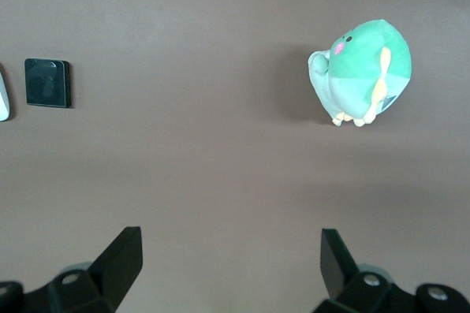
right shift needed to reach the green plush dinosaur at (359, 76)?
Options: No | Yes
Yes
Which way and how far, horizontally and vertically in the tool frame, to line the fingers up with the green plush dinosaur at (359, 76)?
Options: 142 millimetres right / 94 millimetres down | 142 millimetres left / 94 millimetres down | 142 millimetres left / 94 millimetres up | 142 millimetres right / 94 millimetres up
142 millimetres right / 94 millimetres up
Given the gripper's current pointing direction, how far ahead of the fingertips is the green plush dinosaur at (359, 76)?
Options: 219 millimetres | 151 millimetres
219 millimetres
